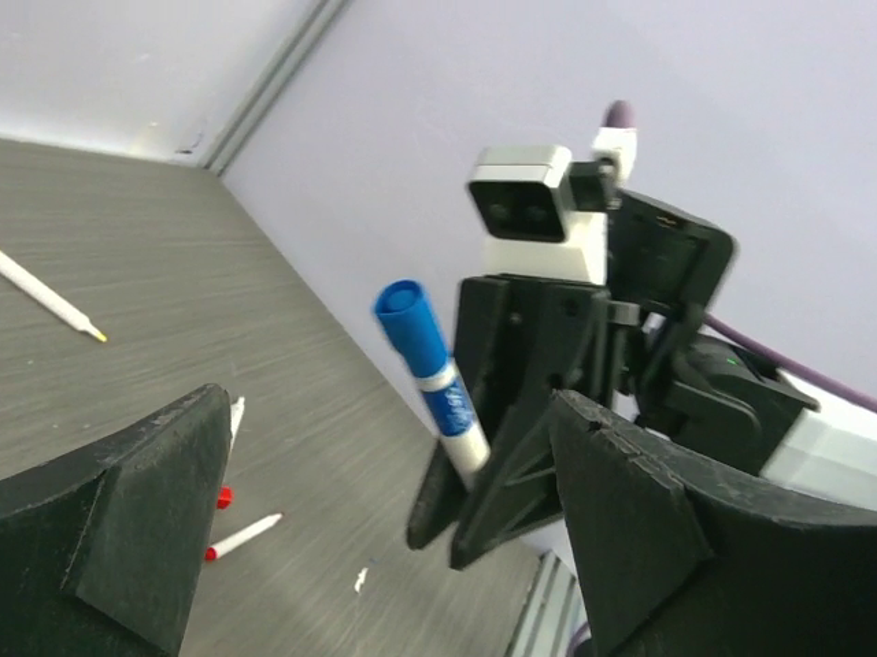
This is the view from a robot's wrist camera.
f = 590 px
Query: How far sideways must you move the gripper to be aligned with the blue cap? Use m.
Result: right: 0.004 m
